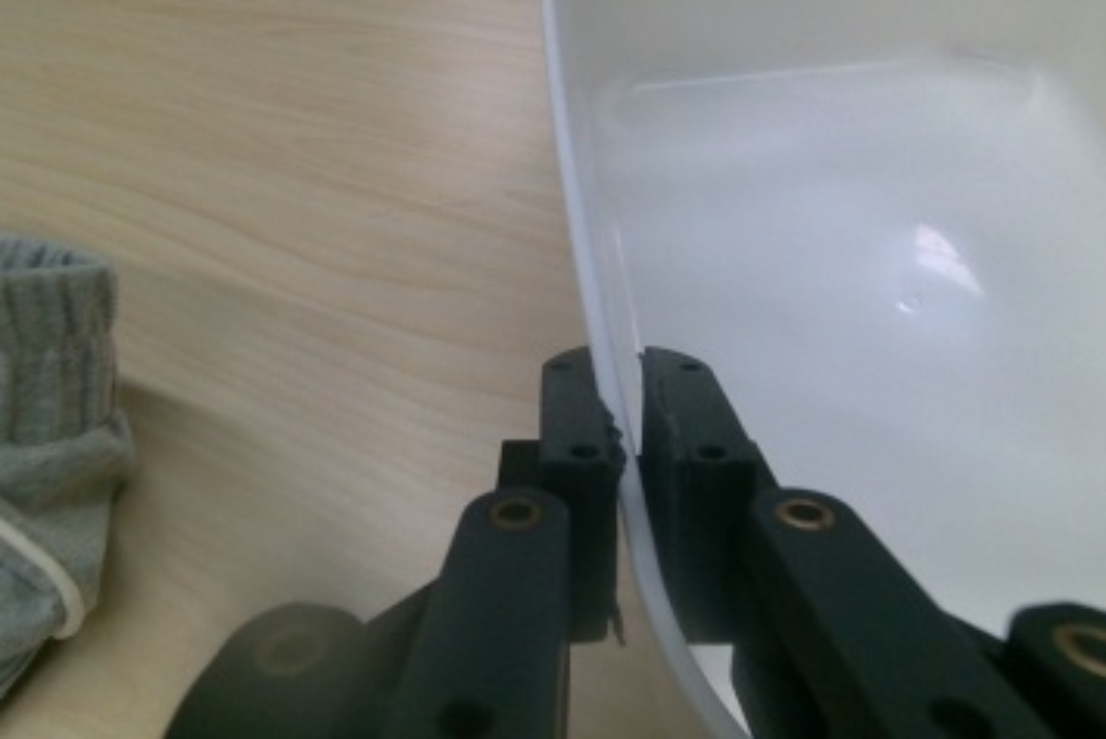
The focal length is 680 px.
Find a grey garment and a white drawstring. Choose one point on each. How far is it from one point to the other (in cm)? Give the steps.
Grey garment: at (17, 428), depth ≈ 15.3 cm
White drawstring: at (10, 534), depth ≈ 14.5 cm
Gap across the image ≈ 2.3 cm
Depth gap = 15.3 − 14.5 = 0.8 cm
Distance = √(gap across the image² + depth gap²) = √(2.3² + 0.8²) = 2.4 cm
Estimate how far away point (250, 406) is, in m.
0.20
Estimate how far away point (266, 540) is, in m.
0.18
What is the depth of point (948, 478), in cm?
18.2
